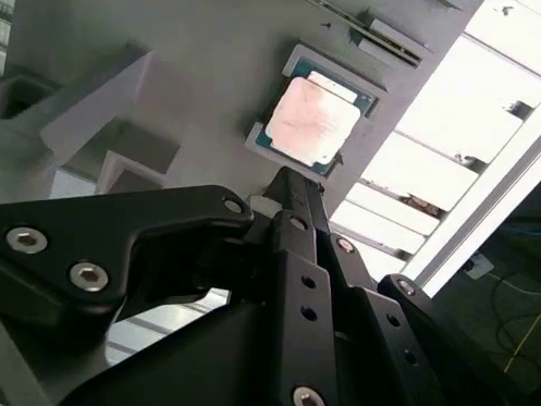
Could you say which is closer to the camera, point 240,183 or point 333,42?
point 333,42

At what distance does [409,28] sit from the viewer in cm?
22.8

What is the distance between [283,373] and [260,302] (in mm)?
32

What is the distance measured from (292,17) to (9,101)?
0.162m

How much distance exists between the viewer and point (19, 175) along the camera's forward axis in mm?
125

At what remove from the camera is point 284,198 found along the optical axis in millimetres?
146

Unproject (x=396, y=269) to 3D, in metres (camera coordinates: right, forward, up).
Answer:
(0.093, 0.317, -0.049)

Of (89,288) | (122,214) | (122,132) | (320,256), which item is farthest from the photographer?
(122,132)

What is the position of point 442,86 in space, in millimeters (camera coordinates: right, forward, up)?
(98, 249, 67)

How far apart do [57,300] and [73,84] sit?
134 mm

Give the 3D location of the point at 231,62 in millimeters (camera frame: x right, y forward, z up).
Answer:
(-22, 241, 78)

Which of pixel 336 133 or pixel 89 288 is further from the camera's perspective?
pixel 336 133

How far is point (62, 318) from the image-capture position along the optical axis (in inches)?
2.57

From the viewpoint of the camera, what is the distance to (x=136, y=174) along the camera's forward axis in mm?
247

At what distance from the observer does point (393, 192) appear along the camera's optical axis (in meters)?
0.285

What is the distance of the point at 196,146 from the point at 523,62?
7.58 inches

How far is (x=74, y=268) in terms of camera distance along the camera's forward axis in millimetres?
71

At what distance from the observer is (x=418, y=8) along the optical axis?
0.223m

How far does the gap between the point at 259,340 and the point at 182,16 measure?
199 mm

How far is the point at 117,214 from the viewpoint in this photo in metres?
0.089

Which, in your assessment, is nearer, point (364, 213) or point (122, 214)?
point (122, 214)

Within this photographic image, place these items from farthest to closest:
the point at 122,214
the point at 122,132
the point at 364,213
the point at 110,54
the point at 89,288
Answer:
the point at 364,213 → the point at 122,132 → the point at 110,54 → the point at 122,214 → the point at 89,288

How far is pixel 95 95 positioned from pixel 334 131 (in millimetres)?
126
